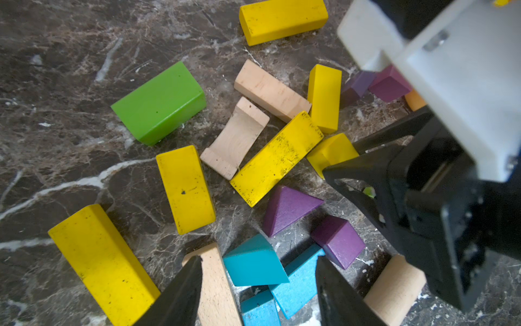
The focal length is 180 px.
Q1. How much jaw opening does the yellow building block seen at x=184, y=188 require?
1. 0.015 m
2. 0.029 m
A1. 2.

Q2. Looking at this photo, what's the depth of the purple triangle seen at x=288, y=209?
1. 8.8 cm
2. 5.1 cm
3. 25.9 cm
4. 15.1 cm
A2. 4.

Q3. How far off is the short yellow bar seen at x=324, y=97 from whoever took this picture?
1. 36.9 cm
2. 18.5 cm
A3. 2.

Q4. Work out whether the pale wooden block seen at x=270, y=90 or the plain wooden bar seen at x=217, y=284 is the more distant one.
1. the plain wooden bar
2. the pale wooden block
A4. 2.

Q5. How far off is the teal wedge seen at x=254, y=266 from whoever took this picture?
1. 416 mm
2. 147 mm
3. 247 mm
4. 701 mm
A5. 2.

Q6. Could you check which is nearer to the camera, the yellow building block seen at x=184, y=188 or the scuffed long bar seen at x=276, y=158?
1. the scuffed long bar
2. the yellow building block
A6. 2.

